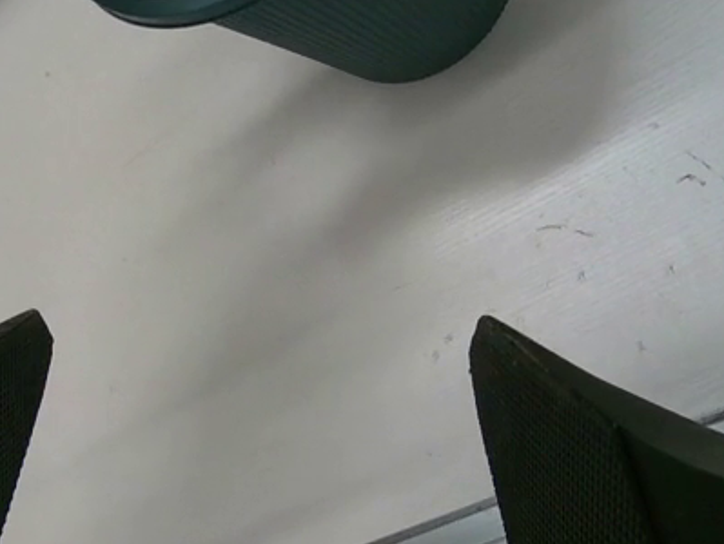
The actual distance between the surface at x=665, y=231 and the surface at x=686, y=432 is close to 0.39 meters.
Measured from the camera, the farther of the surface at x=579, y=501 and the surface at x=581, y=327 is the surface at x=581, y=327.
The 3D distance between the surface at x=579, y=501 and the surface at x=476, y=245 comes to 0.41 meters.
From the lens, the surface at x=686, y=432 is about 0.09 meters away.
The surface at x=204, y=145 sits 0.61 meters from the camera.
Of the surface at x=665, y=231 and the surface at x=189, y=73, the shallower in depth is the surface at x=665, y=231.
